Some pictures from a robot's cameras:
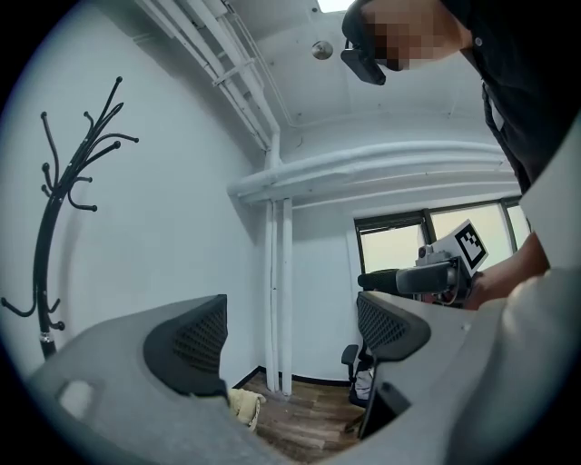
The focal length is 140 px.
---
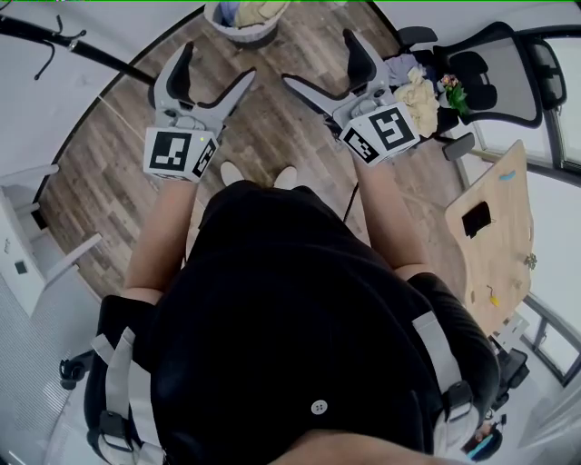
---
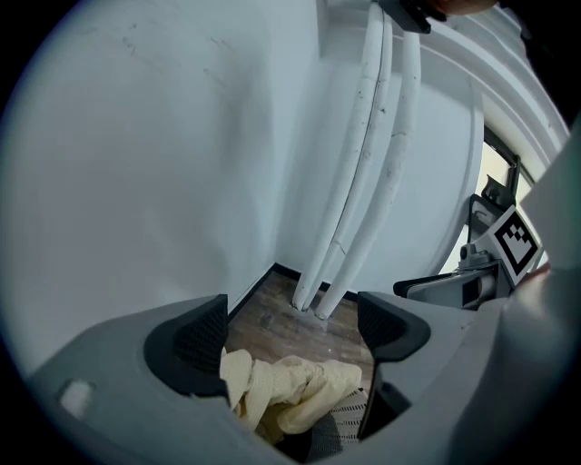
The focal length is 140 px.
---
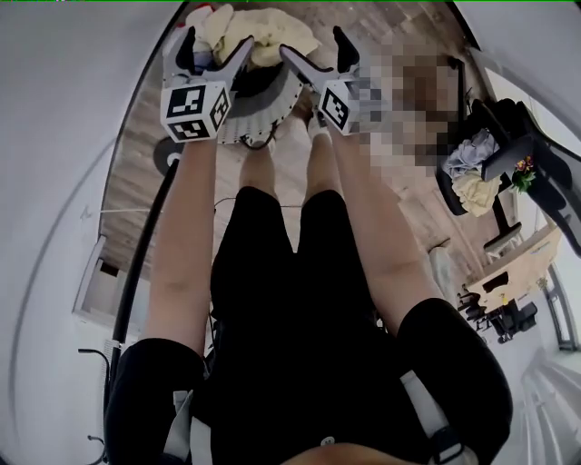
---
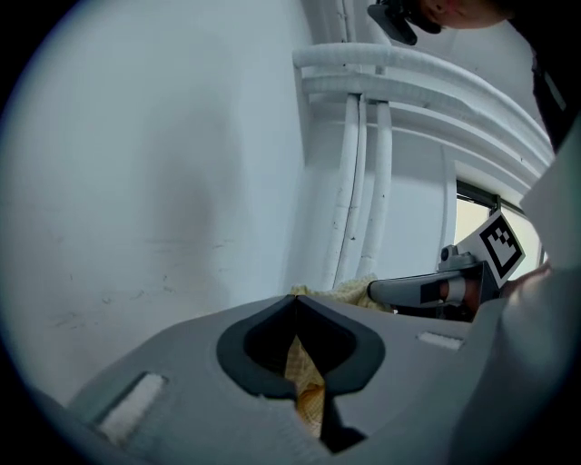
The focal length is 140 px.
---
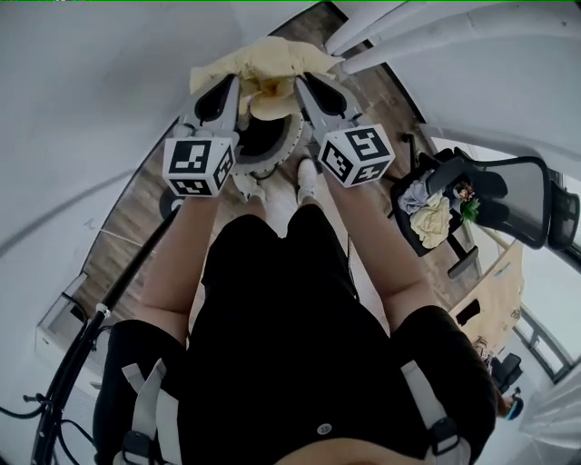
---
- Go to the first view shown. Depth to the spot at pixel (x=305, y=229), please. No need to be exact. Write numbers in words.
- one hundred forty-six centimetres
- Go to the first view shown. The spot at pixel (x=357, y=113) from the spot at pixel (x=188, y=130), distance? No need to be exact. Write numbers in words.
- two hundred eleven centimetres
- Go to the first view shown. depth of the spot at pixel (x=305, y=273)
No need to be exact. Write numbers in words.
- one hundred thirty-two centimetres
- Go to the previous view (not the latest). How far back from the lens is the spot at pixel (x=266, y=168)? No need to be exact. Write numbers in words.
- fifty-two centimetres
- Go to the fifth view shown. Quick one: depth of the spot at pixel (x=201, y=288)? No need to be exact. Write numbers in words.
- thirty-two centimetres
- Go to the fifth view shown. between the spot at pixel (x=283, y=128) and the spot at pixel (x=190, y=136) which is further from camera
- the spot at pixel (x=283, y=128)
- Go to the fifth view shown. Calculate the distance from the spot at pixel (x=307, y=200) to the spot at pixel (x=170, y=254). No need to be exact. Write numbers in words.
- eighty-five centimetres
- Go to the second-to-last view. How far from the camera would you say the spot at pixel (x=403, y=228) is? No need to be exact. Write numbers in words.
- seventy-five centimetres
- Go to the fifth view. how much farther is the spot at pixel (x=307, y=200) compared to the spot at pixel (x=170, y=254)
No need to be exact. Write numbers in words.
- seventy-two centimetres
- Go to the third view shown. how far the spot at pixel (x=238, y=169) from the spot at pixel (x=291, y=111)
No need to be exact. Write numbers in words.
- forty centimetres
